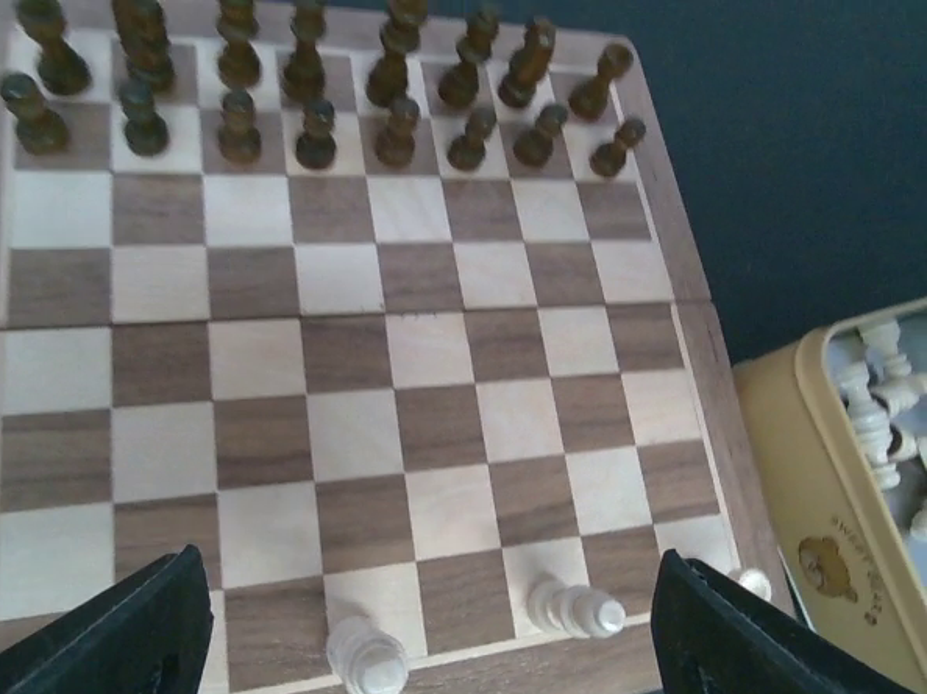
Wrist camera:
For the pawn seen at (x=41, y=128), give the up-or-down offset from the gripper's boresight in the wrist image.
Moving 0.059 m up aligns it.
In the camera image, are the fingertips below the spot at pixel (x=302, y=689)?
No.
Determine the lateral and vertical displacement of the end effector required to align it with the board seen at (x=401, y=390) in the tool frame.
It's 0.012 m left and 0.026 m down.
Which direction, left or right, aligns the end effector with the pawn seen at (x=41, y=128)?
Easy: left.
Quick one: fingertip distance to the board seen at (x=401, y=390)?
Looks like 0.126 m.
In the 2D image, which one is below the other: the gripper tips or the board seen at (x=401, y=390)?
In the 2D image, the gripper tips are below the board seen at (x=401, y=390).
